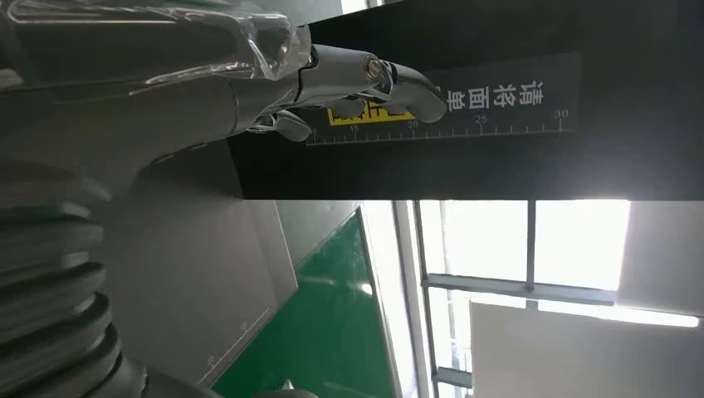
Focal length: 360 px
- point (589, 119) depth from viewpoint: 188 mm
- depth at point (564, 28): 177 mm
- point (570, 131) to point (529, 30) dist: 58 mm
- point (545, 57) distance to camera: 185 mm
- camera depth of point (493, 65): 196 mm
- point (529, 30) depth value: 183 mm
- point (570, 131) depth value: 193 mm
